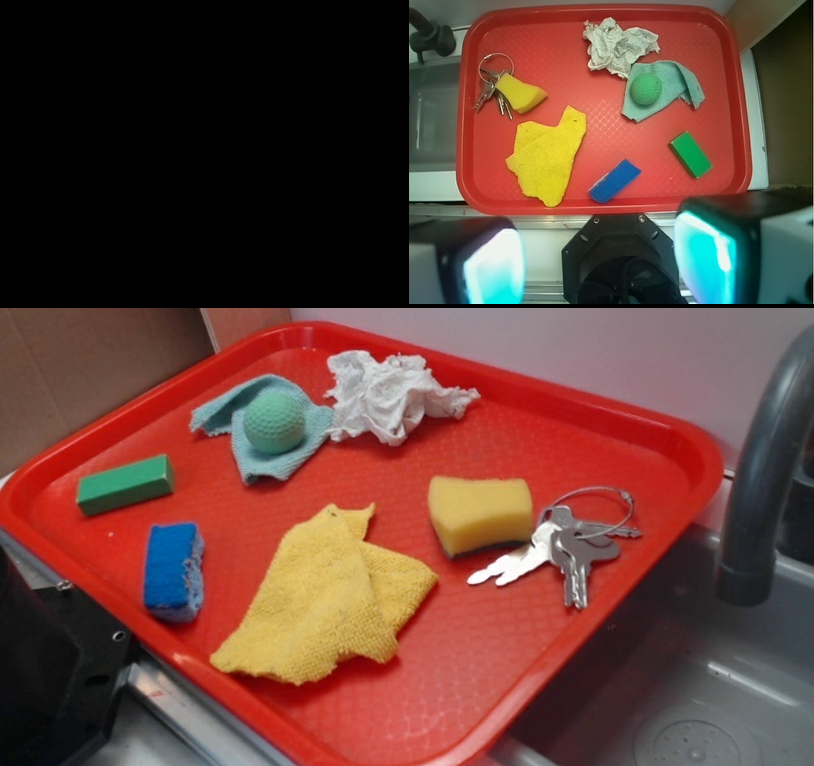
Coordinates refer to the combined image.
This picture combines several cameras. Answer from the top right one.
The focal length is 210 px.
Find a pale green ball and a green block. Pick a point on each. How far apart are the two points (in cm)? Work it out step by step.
Pale green ball: at (645, 88), depth ≈ 25.9 cm
Green block: at (690, 154), depth ≈ 28.1 cm
Gap across the image ≈ 10.7 cm
Depth gap = 28.1 - 25.9 = 2.2 cm
Straight-line distance = sqrt(gap across the image^2 + depth gap^2) = sqrt(10.7^2 + 2.2^2) = 10.9 cm
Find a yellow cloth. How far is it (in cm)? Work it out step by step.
Position in the image: (546, 152)
Edges: (515, 140), (574, 161)
Size in pixels = sqrt((574 - 515)^2 + (161 - 140)^2) = 63 px
Real size ≈ 8.9 cm
Depth = focal length * real size / size in pixels = 210 * 8.9 / 63 = 29.7 cm
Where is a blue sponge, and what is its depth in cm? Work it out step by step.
Position in the image: (615, 180)
Edges: (593, 199), (634, 165)
Size in pixels = sqrt((634 - 593)^2 + (199 - 165)^2) = 53 px
Real size ≈ 7.0 cm
Depth = focal length * real size / size in pixels = 210 * 7.0 / 53 = 27.7 cm
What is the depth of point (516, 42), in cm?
30.4
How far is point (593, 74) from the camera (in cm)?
30.0
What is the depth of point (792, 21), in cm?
22.6
